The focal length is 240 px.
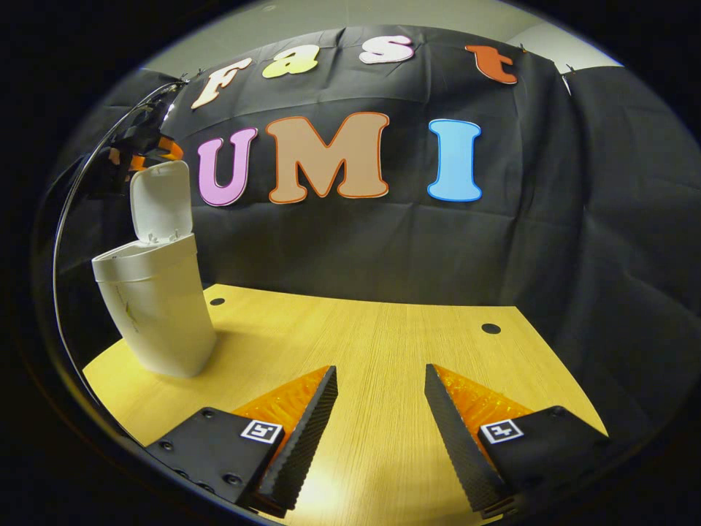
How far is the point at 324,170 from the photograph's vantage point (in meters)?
0.647

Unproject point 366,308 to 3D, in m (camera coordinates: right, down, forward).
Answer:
(0.045, 0.147, 0.678)

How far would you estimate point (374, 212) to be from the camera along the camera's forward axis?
26.25 inches

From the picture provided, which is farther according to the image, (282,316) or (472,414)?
(282,316)

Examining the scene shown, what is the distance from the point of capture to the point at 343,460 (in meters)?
0.207

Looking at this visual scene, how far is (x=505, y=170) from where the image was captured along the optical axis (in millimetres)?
555

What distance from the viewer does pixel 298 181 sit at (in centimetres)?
66.7

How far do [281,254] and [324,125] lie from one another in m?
0.477

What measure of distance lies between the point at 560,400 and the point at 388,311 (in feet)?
1.710

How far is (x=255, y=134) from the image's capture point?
64.4 cm

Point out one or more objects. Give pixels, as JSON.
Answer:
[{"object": "tall white plastic desktop bin", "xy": [154, 310]}]

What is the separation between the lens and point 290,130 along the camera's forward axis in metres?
0.625

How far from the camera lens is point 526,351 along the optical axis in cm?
41.5

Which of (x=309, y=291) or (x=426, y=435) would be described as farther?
(x=309, y=291)

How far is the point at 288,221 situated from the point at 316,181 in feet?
0.529

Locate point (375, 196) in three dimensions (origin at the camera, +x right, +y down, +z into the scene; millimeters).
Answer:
(67, -215, 650)

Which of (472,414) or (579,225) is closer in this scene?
(472,414)

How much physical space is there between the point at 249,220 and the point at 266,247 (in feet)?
0.391
